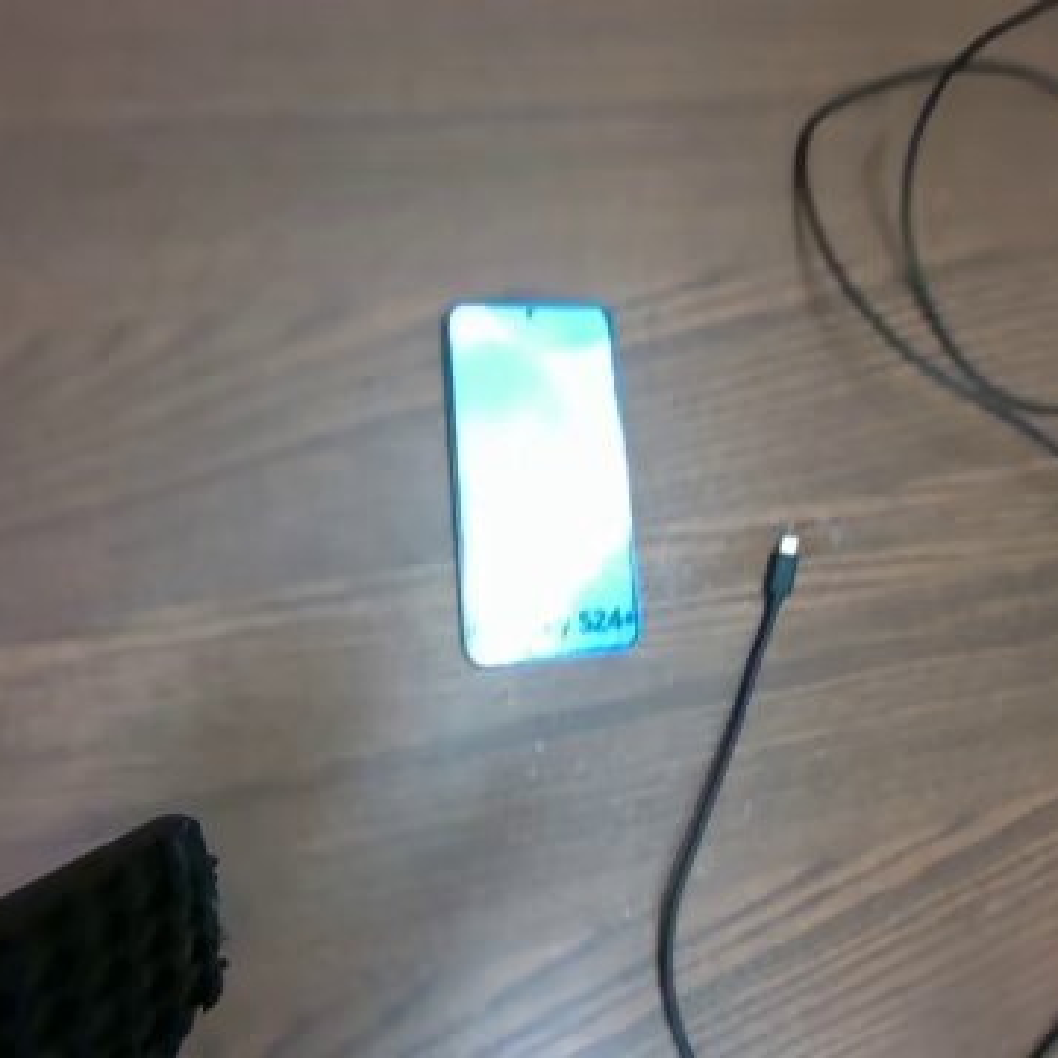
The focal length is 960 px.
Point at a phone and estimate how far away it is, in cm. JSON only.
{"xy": [533, 383], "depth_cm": 42.4}
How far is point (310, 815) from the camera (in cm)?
37.8
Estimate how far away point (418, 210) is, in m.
0.43
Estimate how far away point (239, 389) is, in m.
0.40
